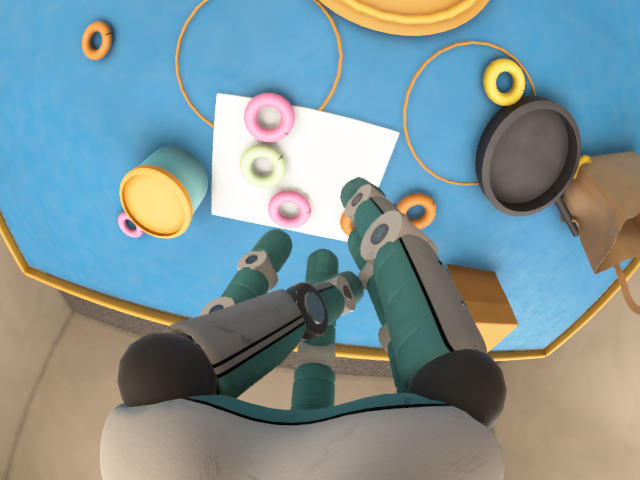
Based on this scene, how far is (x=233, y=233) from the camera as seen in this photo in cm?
42.6

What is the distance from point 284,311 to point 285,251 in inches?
3.08

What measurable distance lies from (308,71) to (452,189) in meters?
0.24

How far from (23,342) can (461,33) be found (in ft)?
10.08

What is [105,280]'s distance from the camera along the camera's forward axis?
534 mm

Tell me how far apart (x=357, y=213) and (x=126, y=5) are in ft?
1.24

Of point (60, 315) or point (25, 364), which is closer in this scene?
point (25, 364)

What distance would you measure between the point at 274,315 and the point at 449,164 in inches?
13.54

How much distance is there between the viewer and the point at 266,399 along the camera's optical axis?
2070mm

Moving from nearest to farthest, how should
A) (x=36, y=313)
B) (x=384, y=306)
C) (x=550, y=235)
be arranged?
(x=384, y=306)
(x=550, y=235)
(x=36, y=313)

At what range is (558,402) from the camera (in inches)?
56.93

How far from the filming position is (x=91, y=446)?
129.6 cm

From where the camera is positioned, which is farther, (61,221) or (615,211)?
(61,221)

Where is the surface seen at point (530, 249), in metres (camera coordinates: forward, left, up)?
(0.425, -0.386, -0.017)

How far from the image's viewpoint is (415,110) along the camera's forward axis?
0.29 metres

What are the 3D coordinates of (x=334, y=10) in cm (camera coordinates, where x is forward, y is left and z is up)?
(21.6, -1.4, 22.5)

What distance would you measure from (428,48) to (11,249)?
3.421 ft

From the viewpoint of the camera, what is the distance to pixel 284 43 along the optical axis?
0.25m

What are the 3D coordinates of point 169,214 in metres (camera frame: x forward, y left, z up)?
(0.322, 0.188, 0.032)

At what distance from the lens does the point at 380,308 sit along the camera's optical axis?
11.8 cm

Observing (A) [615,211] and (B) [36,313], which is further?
(B) [36,313]

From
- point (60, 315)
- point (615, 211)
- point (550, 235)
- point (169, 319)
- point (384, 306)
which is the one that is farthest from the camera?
point (60, 315)

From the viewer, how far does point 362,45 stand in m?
0.25
